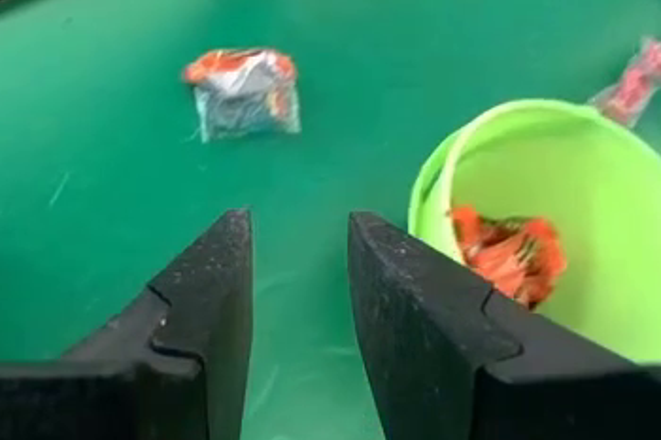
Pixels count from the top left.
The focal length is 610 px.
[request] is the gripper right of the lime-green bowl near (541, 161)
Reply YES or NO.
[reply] NO
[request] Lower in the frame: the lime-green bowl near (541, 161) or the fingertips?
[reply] In the frame, the fingertips appear lower than the lime-green bowl near (541, 161).
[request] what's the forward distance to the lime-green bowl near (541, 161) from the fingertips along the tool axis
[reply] Something like 24.0 centimetres.
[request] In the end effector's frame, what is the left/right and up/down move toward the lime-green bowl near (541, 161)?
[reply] It's 16.4 centimetres right and 8.6 centimetres down in the gripper's frame.
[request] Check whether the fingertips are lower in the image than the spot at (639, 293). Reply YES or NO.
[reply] NO.
